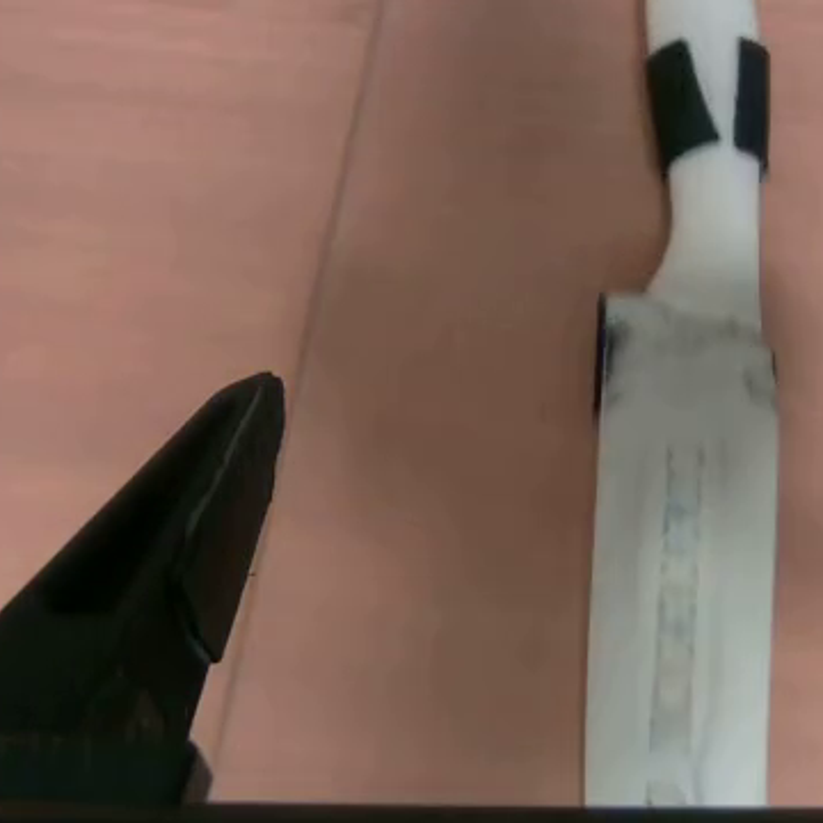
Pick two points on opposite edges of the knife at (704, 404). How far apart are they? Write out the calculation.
Real span ≈ 4.9 cm
Edges: (600, 401), (778, 407)
Span in the image = √((778 - 600)² + (407 - 401)²) = 178 px
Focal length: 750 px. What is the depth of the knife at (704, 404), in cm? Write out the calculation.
Depth = focal length · real span / span in the image = 750 · 4.9 / 178 = 20.6 cm
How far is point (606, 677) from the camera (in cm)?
18.5
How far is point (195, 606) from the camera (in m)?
0.088
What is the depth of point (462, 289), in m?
0.220
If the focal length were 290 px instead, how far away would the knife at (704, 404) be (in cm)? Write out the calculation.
Depth = focal length · real span / span in the image = 290 · 4.9 / 178 = 8.0 cm
